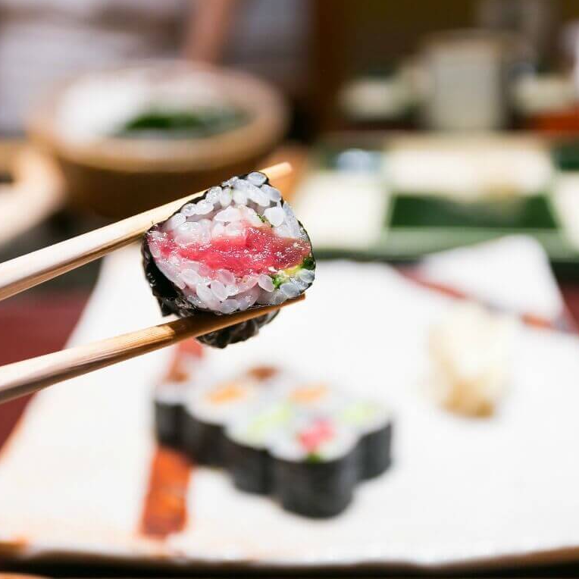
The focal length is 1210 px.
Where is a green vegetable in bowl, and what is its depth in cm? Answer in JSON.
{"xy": [184, 123], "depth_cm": 113.3}
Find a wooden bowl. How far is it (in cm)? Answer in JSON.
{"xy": [161, 158], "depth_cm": 102.2}
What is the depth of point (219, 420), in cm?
84.2
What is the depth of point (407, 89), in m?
1.559
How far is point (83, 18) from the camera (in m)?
1.708
